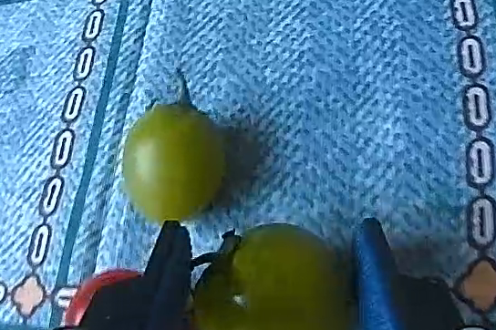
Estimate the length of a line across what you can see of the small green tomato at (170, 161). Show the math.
Physical size ≈ 2.7 cm
Opposite edges: (120, 167), (225, 155)
Size in the image = sqrt((225 - 120)^2 + (167 - 155)^2) = 106 px
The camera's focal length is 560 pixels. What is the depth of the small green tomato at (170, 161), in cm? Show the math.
Depth = focal length * physical size / size in the image = 560 * 2.7 / 106 = 14.3 cm
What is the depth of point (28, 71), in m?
0.193
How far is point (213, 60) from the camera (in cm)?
17.5
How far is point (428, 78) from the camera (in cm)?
15.3
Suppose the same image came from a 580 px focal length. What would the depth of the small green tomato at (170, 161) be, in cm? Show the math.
Depth = focal length * physical size / size in the image = 580 * 2.7 / 106 = 14.8 cm
